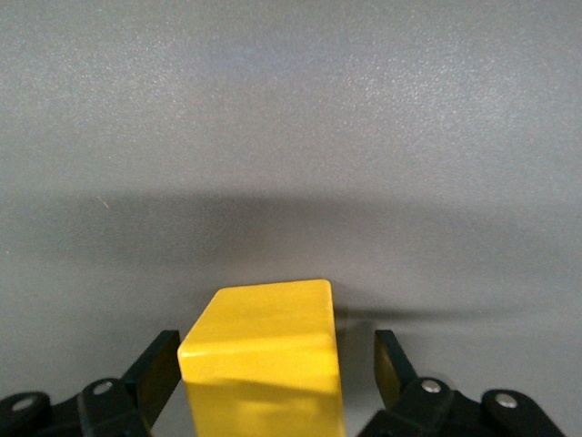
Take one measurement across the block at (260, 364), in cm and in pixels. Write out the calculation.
Real size ~ 4.7 cm
Endpoints: (181, 372), (336, 357)
Size in the image = sqrt((336 - 181)**2 + (372 - 357)**2) = 156 px
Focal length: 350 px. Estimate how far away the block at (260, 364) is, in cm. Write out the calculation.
Depth = focal length * real size / size in the image = 350 * 4.7 / 156 = 10.5 cm
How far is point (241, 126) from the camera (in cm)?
14.3
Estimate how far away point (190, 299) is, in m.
0.159
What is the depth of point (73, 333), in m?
0.164
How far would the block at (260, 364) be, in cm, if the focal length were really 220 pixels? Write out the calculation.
Depth = focal length * real size / size in the image = 220 * 4.7 / 156 = 6.6 cm
